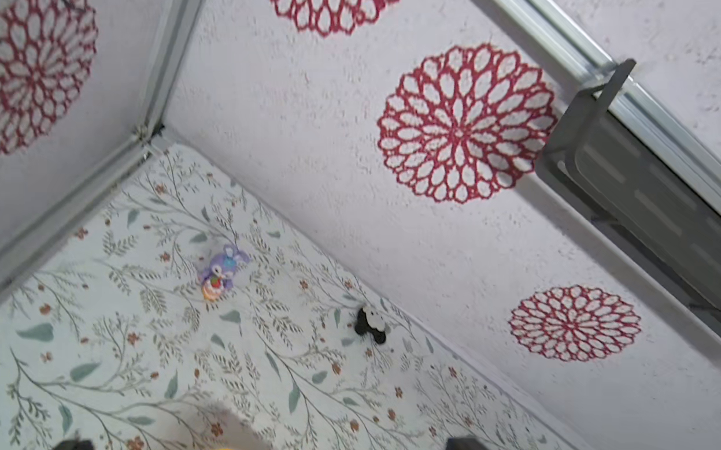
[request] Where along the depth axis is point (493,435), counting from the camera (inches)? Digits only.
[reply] 28.5
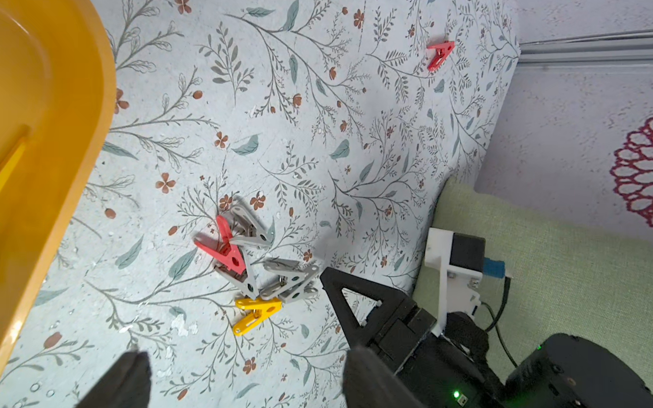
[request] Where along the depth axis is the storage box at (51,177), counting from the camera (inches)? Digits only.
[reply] 5.1
